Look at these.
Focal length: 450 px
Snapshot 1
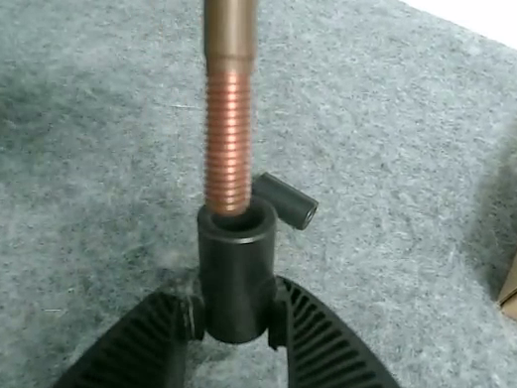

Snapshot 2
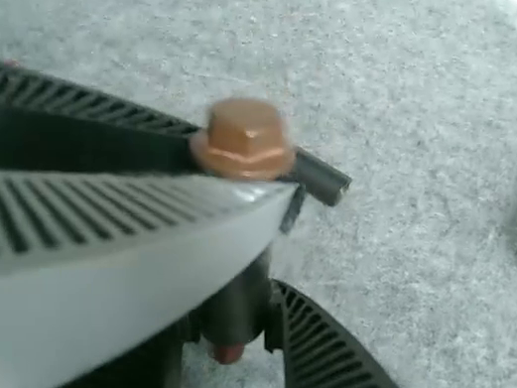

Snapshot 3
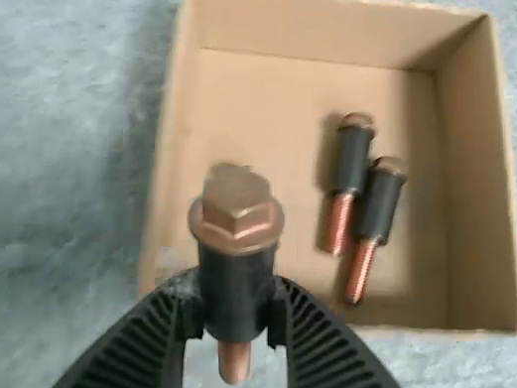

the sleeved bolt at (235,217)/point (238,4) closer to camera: The sleeved bolt at (235,217)
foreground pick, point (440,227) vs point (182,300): Point (182,300)
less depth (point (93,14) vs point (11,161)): Point (11,161)
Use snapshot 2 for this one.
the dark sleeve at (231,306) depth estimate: 10.3 centimeters
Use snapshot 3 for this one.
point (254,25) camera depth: 24.0 centimeters
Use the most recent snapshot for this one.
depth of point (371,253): 22.0 centimeters
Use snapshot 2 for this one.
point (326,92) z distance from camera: 28.5 centimeters
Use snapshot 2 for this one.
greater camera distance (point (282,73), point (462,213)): Point (282,73)
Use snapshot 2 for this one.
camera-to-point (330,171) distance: 22.8 centimeters
